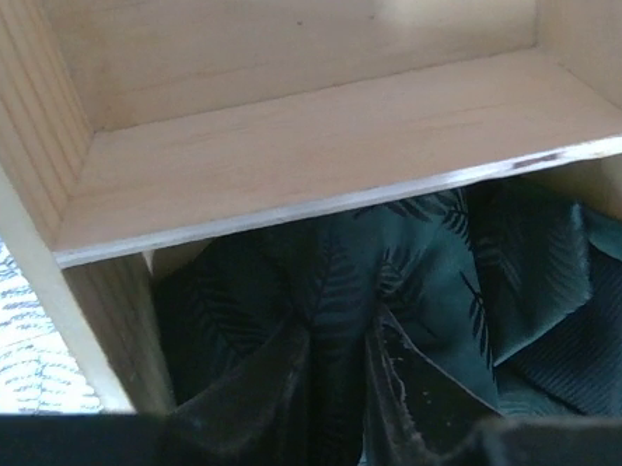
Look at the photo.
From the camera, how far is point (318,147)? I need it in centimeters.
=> approx. 11.7 centimeters
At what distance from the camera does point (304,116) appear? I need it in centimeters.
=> approx. 13.0 centimeters
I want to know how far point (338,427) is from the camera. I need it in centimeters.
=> approx. 12.7 centimeters
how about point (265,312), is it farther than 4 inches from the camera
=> yep
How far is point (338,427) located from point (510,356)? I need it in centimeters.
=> approx. 4.2 centimeters
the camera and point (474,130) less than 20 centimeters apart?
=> yep
